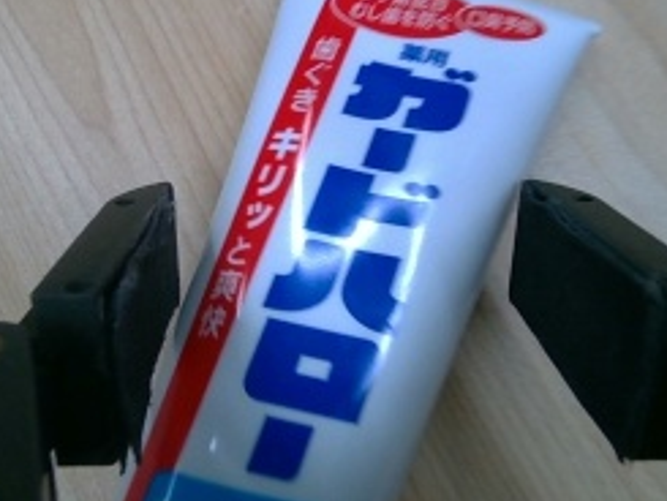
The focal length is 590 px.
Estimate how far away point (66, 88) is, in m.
0.129
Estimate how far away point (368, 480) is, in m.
0.083
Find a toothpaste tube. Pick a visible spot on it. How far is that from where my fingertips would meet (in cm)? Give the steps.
Where the fingertips would meet: at (342, 213), depth ~ 11.2 cm
Toothpaste tube: at (417, 63), depth ~ 9.3 cm
Forward = object depth - fingertip depth = 9.3 - 11.2 = -1.9 cm
Right of the fingertips ~ 1.0 cm
Down from the fingertips ~ -2.5 cm
Straight-line distance = sqrt(forward**2 + right**2 + down**2) = sqrt((-1.9)**2 + 1.0**2 + (-2.5)**2) = 3.3 cm
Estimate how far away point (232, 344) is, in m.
0.086
